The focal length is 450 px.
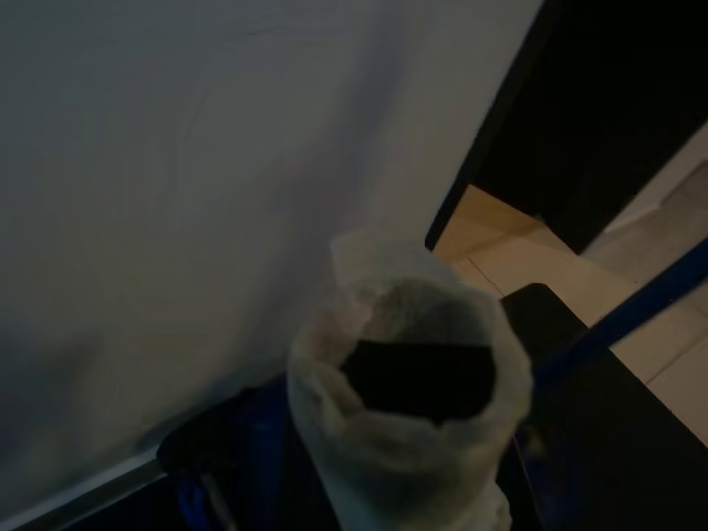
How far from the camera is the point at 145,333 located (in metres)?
0.421

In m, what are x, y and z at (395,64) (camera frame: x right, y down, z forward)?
(0.028, -0.151, 0.337)

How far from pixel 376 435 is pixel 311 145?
1.029 feet

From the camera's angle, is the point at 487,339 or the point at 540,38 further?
the point at 540,38

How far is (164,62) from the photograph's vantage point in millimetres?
258

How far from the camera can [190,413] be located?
578 millimetres

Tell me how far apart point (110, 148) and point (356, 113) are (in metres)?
0.177

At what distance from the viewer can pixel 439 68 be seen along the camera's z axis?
14.16 inches

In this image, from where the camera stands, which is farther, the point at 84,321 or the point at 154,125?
the point at 84,321

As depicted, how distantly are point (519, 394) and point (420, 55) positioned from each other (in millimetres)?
324

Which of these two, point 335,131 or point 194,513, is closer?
point 335,131

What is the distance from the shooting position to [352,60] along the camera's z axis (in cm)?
31.6

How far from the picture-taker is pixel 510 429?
73 millimetres

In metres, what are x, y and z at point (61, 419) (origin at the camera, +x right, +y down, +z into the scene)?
(-0.301, 0.156, 0.452)

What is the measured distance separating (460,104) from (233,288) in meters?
0.273

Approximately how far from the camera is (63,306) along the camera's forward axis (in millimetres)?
351

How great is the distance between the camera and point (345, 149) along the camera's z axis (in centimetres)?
37.6

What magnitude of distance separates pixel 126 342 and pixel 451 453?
1.374 feet

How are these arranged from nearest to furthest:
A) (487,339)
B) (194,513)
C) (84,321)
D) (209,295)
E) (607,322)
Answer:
(487,339)
(607,322)
(84,321)
(209,295)
(194,513)

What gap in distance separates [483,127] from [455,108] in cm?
5.1

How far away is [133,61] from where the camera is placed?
249 millimetres

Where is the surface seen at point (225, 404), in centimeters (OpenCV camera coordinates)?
(-17.8, 18.6, 59.9)

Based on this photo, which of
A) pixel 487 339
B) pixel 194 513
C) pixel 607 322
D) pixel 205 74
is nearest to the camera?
pixel 487 339
